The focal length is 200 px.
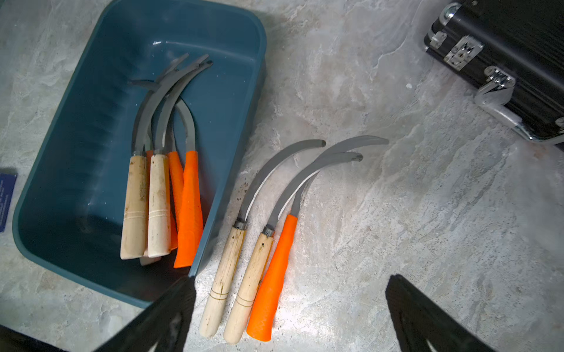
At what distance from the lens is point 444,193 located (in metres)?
0.269

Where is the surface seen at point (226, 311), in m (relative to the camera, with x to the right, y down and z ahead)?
(-0.083, 0.175, 0.270)

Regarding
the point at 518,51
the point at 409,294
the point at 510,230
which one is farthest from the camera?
the point at 510,230

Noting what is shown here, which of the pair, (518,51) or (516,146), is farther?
(516,146)

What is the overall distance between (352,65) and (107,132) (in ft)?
1.326

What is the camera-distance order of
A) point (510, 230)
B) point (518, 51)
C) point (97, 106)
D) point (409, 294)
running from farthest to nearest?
point (97, 106) → point (510, 230) → point (518, 51) → point (409, 294)

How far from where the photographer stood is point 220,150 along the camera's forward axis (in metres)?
0.300

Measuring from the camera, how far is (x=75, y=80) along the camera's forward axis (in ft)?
0.902

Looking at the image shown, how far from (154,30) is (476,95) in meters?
0.495

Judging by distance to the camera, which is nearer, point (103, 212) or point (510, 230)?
point (510, 230)

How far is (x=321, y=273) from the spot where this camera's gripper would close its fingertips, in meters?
0.192

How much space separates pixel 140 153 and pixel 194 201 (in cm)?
11.9

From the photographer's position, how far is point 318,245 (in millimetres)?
272

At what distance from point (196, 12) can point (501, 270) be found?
1.695ft

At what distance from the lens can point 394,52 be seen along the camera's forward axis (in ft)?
0.993

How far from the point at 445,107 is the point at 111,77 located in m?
0.507

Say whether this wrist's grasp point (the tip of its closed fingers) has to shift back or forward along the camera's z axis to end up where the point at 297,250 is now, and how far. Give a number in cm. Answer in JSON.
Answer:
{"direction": "forward", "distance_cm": 17.8}

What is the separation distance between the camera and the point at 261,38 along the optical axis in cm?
26.0

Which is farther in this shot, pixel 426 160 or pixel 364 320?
pixel 426 160

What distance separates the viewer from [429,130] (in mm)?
282

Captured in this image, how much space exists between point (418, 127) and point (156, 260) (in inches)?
16.08

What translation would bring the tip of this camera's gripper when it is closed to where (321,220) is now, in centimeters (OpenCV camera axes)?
(4.7, 0.9, 18.1)

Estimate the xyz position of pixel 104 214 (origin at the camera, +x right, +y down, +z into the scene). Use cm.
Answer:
(-28.5, 5.9, 30.8)

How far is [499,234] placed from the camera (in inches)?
10.09

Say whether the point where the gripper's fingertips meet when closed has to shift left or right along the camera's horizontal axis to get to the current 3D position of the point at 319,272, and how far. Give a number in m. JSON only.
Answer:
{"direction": "right", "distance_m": 0.042}

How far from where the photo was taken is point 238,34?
0.928 ft

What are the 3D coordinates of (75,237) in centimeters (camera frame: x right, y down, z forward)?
(-30.3, 8.4, 28.3)
